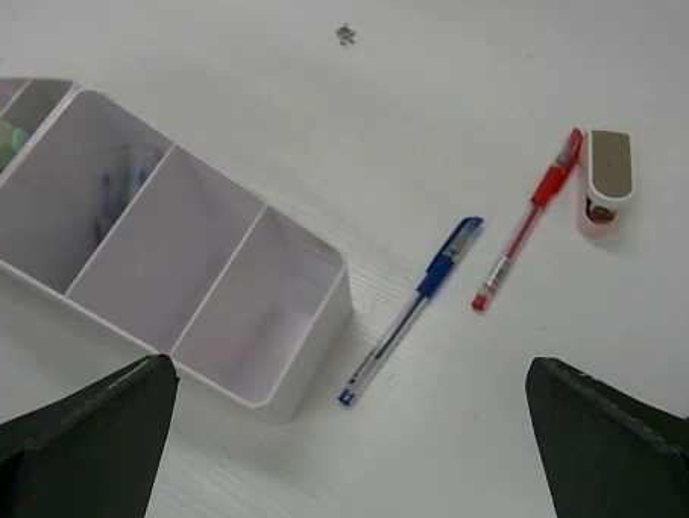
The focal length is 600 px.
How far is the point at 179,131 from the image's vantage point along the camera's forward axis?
444 millimetres

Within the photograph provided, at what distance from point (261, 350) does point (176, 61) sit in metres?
0.247

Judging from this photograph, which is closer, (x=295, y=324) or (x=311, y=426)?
(x=311, y=426)

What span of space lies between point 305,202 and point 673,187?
0.245m

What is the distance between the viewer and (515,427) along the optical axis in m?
0.340

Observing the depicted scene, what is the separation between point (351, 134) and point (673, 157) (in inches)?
8.65

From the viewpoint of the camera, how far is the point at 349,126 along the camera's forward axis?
0.434 meters

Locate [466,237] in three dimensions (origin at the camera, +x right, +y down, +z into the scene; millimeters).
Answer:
(78, -13, 385)

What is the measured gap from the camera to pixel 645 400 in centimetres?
34.0

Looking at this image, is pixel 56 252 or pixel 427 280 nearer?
pixel 56 252

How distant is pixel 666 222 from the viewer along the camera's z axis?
385 millimetres

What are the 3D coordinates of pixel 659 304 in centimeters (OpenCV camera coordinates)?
(19.3, 2.8, 36.3)

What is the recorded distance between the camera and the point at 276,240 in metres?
0.333

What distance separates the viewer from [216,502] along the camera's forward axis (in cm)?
33.5

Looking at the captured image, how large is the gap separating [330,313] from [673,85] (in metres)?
0.304

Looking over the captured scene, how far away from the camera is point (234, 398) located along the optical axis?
11.25 inches

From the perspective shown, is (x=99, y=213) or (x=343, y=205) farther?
(x=343, y=205)

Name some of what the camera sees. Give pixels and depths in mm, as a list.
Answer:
- blue pen (416, 309): 373 mm
- containers (299, 351): 299 mm
- red pen (530, 221): 389 mm
